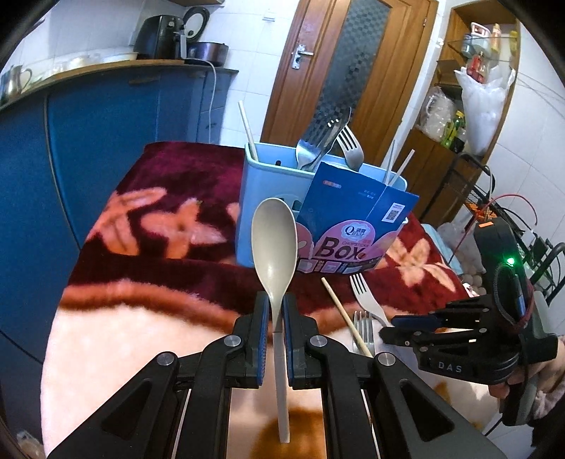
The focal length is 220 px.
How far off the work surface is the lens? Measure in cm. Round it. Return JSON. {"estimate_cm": 17}
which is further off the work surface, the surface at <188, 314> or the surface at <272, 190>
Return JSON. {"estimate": "surface at <272, 190>"}
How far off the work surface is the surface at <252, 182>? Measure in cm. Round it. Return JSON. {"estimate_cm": 9}
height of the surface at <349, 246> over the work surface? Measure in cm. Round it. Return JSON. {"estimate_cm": 4}
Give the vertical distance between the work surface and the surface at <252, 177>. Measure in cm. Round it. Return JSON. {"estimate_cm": 9}
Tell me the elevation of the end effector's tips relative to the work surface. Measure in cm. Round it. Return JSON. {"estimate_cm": 6}
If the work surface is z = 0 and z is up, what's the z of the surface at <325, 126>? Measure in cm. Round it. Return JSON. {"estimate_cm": 13}
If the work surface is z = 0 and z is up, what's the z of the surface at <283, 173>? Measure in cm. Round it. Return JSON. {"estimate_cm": 10}
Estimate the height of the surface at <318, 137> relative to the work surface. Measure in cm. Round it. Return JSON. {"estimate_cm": 12}
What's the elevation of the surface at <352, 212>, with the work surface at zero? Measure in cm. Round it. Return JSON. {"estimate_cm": 8}
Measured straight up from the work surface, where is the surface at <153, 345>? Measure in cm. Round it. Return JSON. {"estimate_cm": 0}
